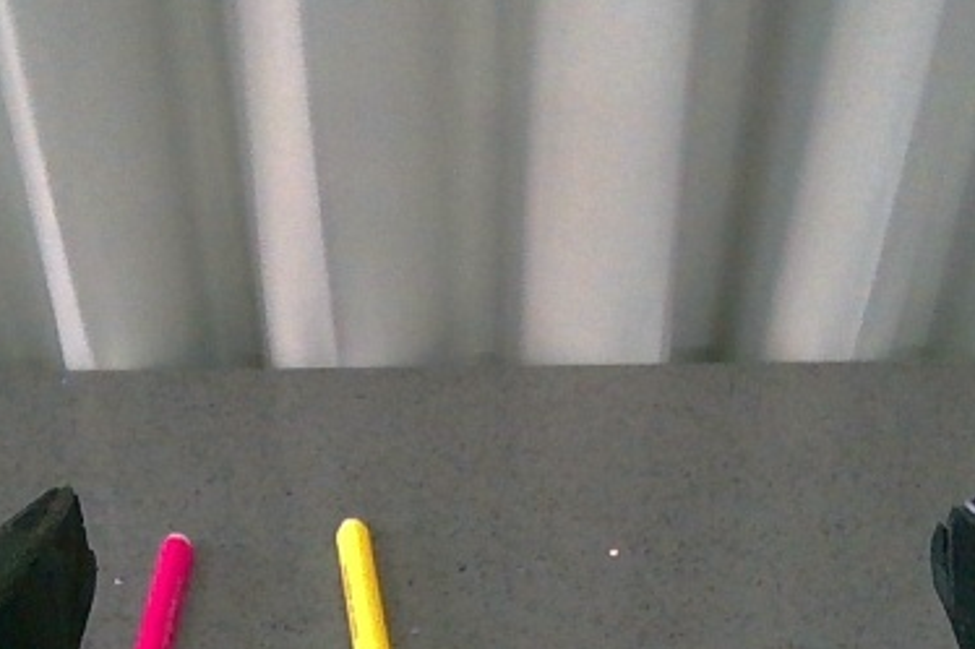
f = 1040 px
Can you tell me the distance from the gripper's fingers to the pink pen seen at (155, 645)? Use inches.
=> Something like 15.4in.
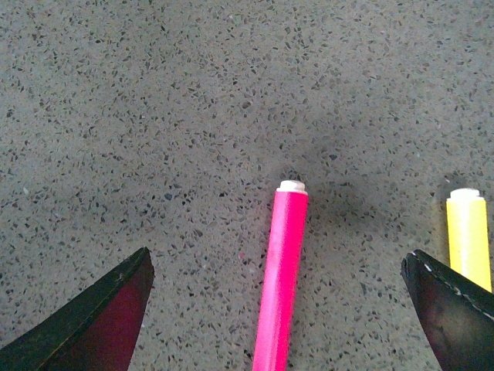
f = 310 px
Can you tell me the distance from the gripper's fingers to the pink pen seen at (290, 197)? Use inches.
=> Something like 1.8in.
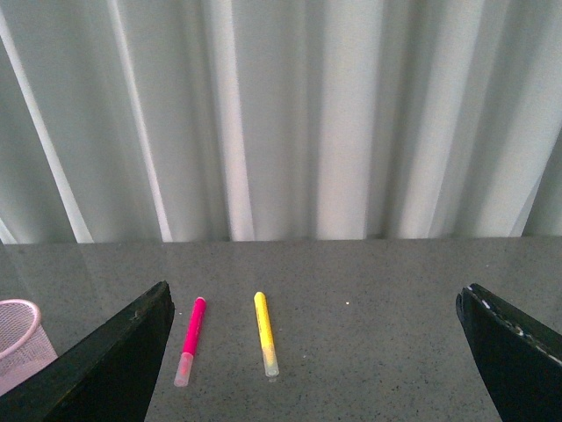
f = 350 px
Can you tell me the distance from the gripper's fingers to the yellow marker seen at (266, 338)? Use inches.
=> Something like 14.5in.
